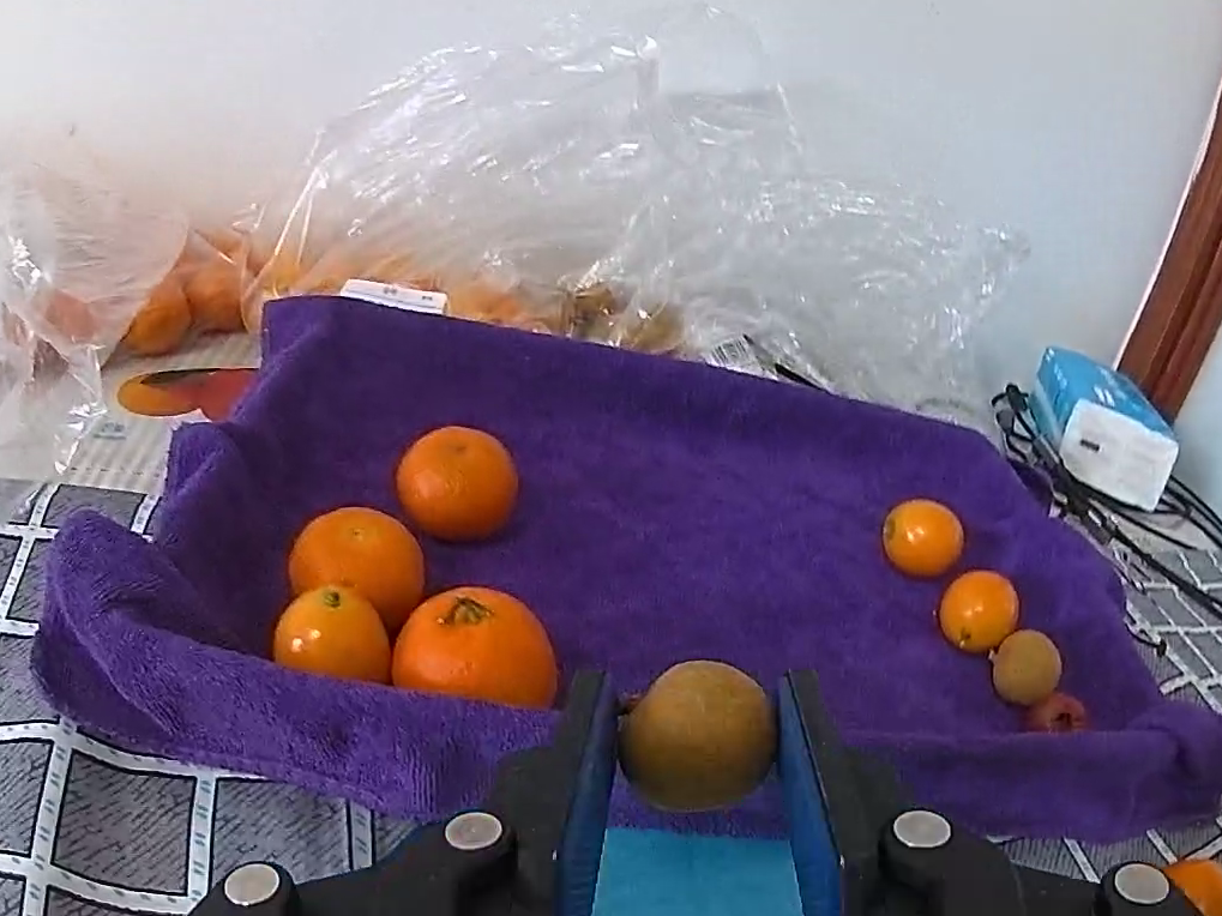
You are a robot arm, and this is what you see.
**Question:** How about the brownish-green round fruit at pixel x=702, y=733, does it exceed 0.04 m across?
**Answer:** no

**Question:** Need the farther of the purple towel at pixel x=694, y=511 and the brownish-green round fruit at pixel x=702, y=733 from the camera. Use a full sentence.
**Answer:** Of the purple towel at pixel x=694, y=511 and the brownish-green round fruit at pixel x=702, y=733, the more remote from the camera is the purple towel.

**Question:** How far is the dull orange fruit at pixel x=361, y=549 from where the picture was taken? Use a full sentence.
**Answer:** The camera sees the dull orange fruit at pixel x=361, y=549 at a depth of 0.187 m.

